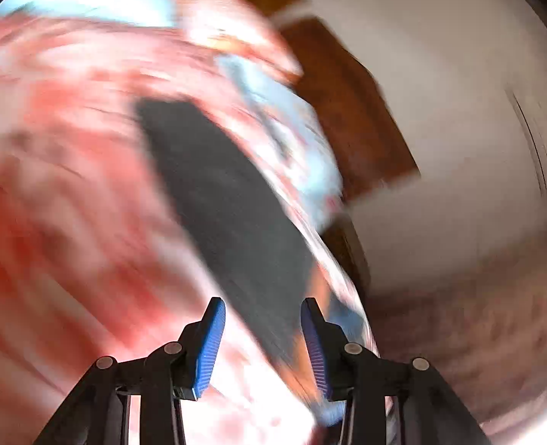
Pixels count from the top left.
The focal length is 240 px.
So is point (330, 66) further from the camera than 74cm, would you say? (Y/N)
Y.

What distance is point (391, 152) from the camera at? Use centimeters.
143.1cm.

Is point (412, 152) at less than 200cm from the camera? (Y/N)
Y.

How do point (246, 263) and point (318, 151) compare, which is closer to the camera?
Point (246, 263).

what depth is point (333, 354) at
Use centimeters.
7.4cm.

